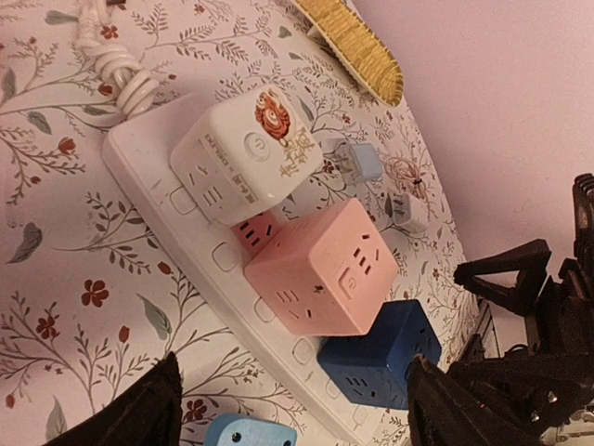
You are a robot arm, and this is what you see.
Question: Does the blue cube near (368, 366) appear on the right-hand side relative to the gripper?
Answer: yep

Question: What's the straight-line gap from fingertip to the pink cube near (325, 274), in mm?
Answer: approximately 65 mm

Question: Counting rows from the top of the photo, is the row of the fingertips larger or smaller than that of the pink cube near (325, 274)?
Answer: larger

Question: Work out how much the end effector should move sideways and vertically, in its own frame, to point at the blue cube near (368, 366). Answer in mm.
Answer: 44 mm right; 69 mm down

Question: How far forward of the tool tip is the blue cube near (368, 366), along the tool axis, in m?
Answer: approximately 0.057 m

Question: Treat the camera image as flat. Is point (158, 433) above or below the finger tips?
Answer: below

